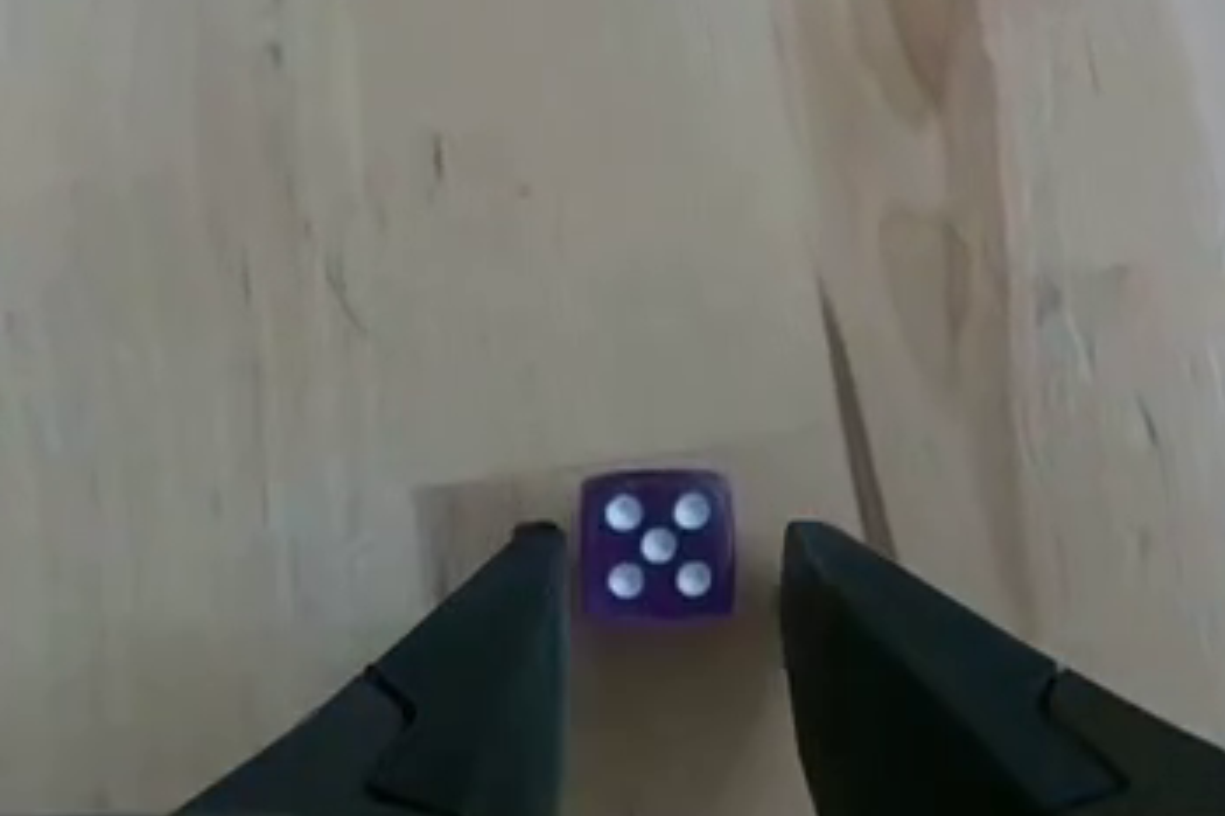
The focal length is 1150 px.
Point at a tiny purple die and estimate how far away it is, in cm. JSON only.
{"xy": [656, 509], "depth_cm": 10.8}
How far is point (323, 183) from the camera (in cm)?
12.1
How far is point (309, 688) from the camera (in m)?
0.111
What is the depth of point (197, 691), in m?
0.111
